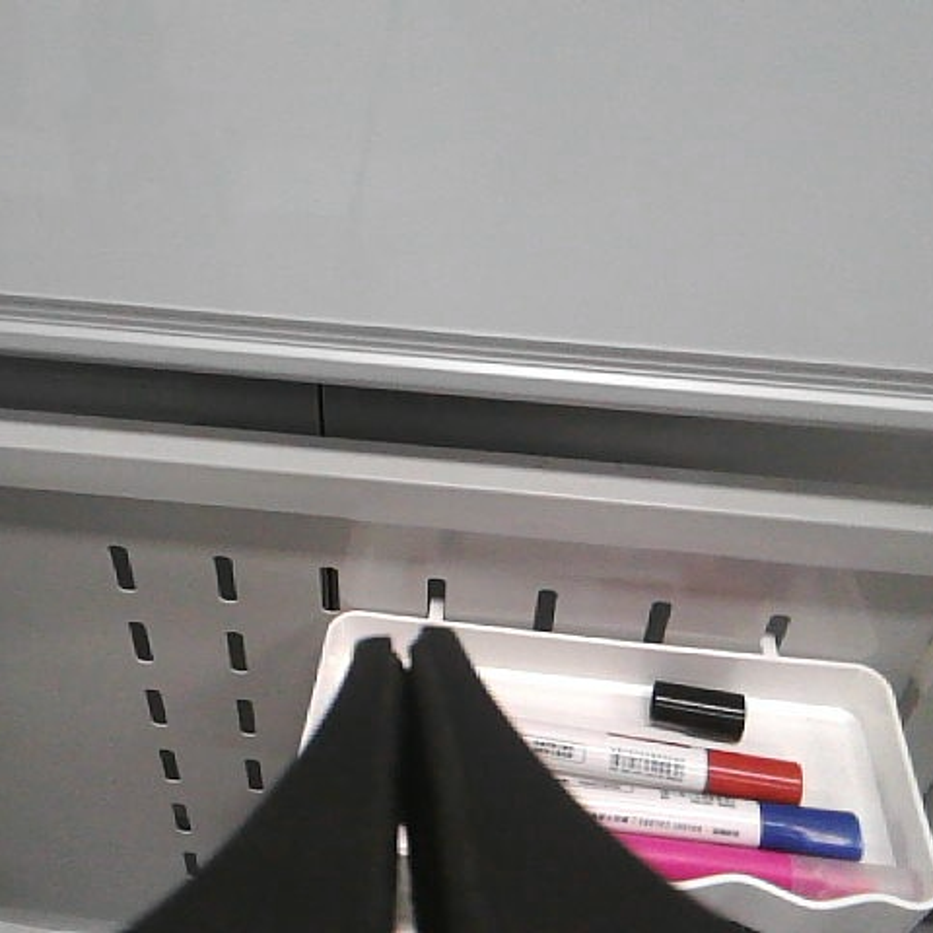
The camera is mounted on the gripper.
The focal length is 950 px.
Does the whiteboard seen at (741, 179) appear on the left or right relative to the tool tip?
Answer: right
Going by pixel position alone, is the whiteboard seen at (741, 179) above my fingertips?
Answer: yes
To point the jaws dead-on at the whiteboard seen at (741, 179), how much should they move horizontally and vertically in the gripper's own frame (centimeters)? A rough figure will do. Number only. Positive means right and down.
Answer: (8, -5)
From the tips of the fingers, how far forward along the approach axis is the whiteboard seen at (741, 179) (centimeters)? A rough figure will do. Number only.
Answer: 15
